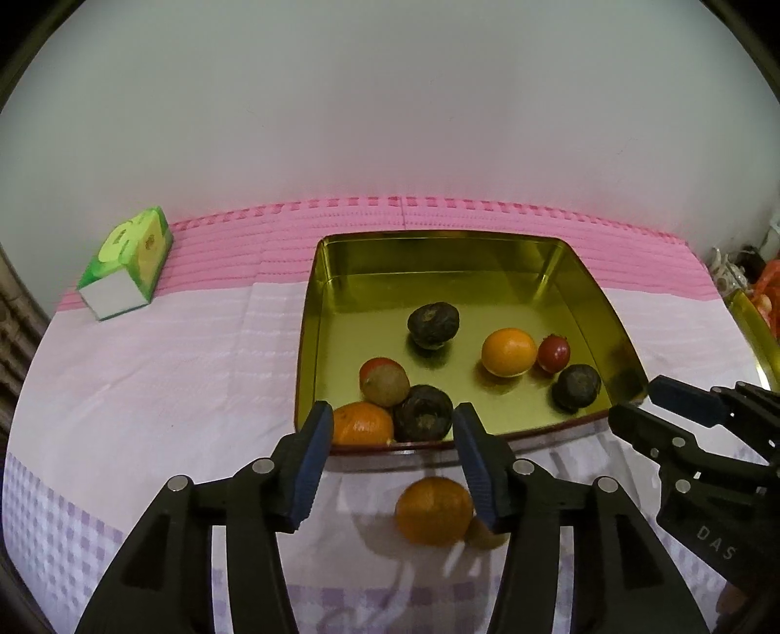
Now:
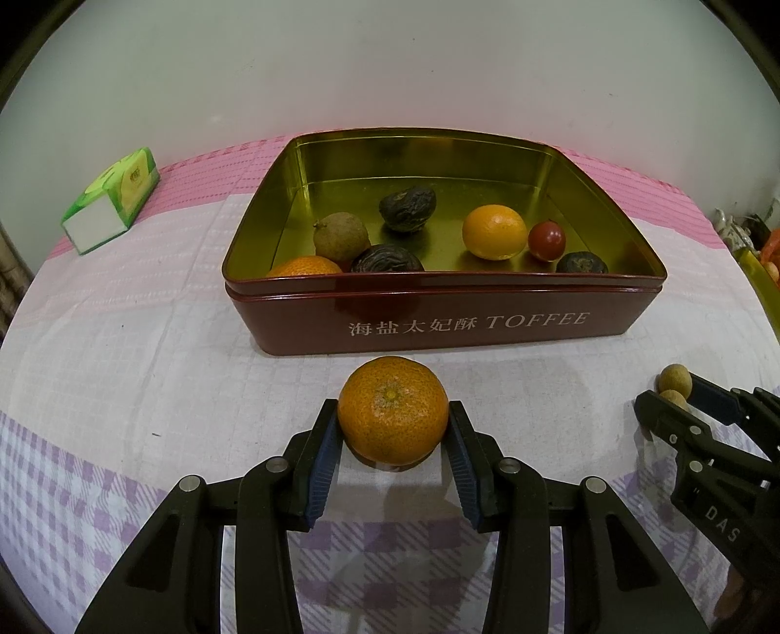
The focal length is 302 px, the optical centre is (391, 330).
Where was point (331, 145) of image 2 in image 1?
[356, 243]
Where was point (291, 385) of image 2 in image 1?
[349, 496]
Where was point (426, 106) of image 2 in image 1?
[440, 175]
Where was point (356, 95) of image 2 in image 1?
[371, 163]
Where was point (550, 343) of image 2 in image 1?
[547, 448]
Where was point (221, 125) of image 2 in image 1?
[233, 186]
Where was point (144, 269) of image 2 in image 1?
[179, 363]
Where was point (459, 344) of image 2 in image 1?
hidden
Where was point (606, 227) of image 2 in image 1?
[606, 331]
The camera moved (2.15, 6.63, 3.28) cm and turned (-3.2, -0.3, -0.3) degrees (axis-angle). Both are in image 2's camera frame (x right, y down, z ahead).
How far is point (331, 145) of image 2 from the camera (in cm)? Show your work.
Same point in image 1: (356, 243)
Lens distortion: too large to triangulate
Estimated depth ~ 21.3 cm
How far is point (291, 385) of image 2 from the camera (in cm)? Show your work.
Same point in image 1: (349, 496)
Lens distortion: too large to triangulate
Estimated depth ~ 13.6 cm
